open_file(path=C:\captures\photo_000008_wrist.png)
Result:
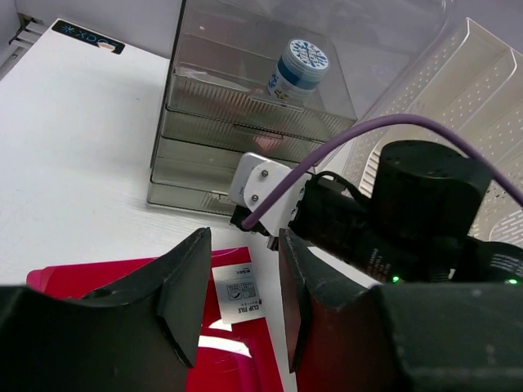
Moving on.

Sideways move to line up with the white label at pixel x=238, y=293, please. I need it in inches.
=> left by 0.6 in
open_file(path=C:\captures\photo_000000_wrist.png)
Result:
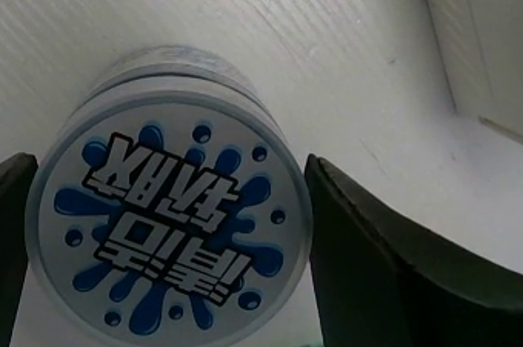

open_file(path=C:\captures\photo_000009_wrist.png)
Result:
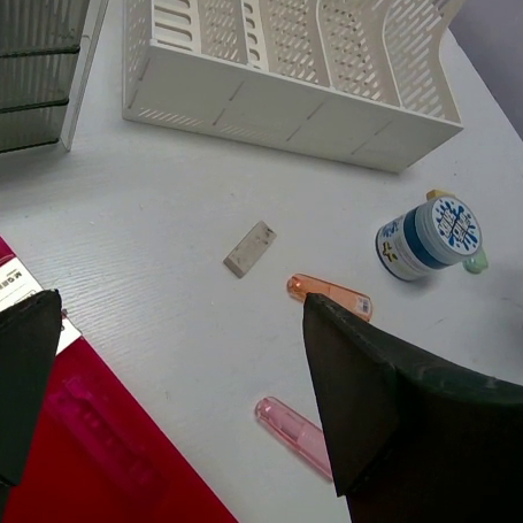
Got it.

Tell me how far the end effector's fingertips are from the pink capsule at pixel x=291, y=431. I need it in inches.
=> 9.5 in
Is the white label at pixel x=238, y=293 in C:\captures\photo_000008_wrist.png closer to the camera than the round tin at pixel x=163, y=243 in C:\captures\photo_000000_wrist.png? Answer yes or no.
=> no
